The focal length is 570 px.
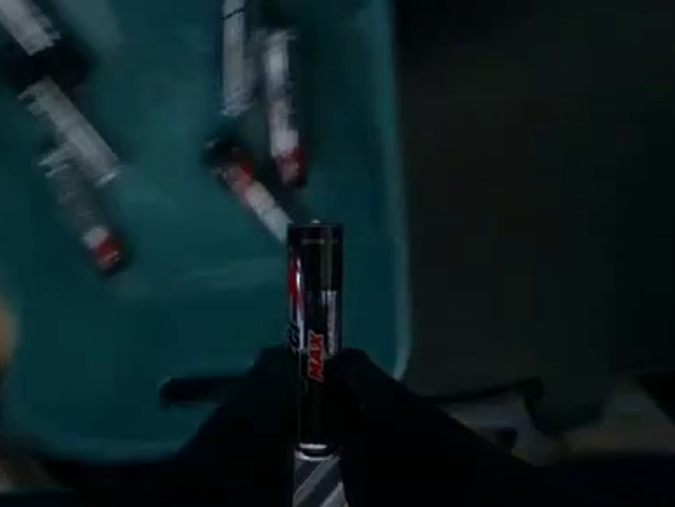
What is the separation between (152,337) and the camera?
175mm

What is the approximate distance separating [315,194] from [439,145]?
0.139ft

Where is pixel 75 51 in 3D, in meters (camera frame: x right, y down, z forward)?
(-0.065, -0.051, 0.134)

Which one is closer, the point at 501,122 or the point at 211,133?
the point at 211,133

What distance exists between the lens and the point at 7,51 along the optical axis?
131mm

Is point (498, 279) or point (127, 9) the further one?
point (498, 279)

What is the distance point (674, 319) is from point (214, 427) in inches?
8.52

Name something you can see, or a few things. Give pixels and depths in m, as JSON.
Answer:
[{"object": "teal tray", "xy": [167, 331], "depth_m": 0.175}, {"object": "dark battery", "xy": [314, 331], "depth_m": 0.096}]

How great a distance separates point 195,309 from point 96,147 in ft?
0.193

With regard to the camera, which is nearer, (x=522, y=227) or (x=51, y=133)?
(x=51, y=133)

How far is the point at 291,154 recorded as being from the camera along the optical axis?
0.151 metres

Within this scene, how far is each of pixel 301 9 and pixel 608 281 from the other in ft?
0.491

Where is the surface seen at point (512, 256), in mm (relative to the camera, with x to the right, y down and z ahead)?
(60, 1, 208)

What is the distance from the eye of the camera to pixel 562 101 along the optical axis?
175 mm

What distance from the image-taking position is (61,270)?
163 mm

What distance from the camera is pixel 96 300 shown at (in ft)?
0.560

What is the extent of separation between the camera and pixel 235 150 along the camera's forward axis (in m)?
0.152

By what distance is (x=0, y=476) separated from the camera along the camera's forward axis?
231mm
